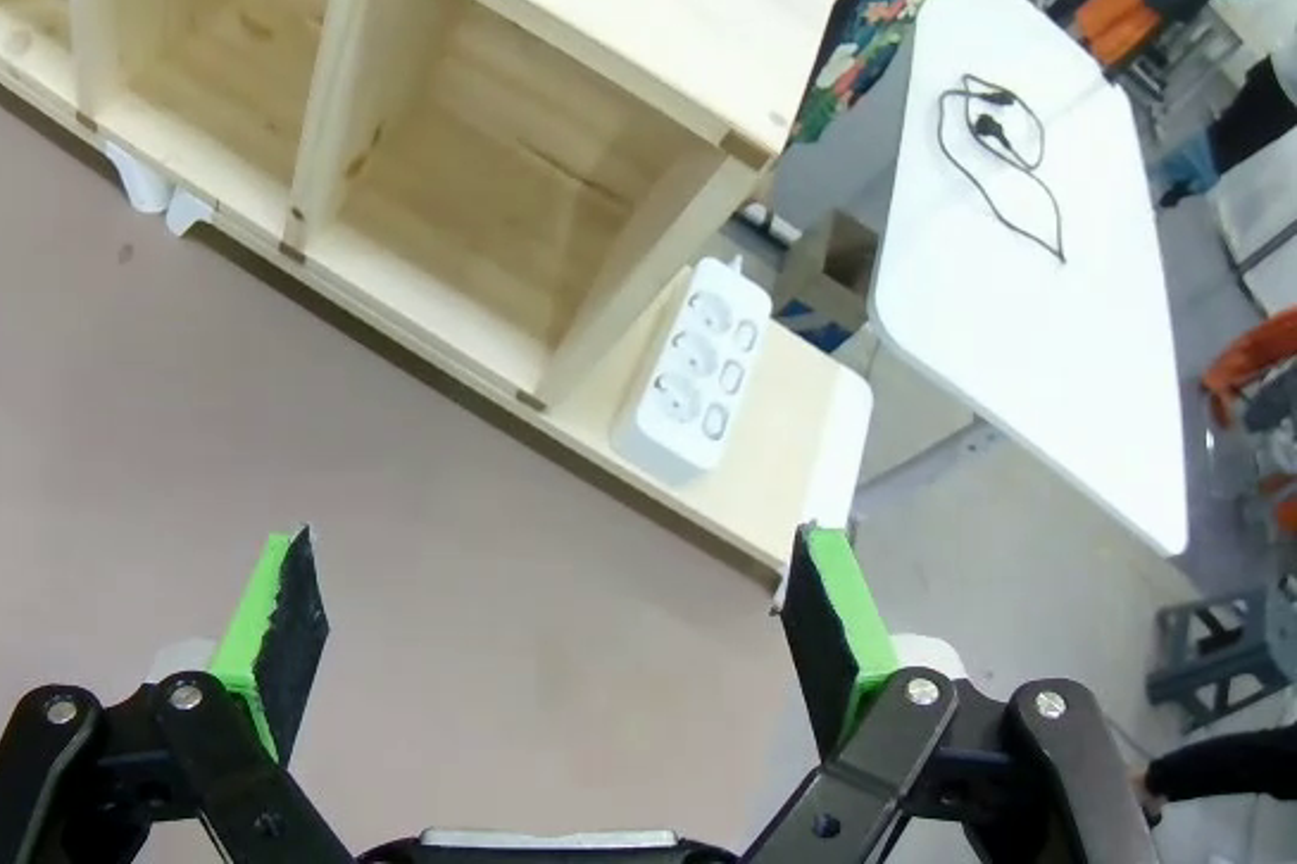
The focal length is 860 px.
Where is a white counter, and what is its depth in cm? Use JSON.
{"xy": [1060, 341], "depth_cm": 98.7}
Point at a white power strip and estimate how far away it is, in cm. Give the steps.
Location: (703, 386)
Endpoints: (657, 353), (740, 395)
Size in the image = √((740 - 657)² + (395 - 353)²) = 93 px
True size ≈ 6.8 cm
Distance = focal length · true size / size in the image = 860 · 6.8 / 93 = 62.9 cm
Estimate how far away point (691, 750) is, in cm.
55.4
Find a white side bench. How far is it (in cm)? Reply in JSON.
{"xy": [1012, 320], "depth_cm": 96.8}
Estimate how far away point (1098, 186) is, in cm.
126.2
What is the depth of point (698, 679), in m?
0.58
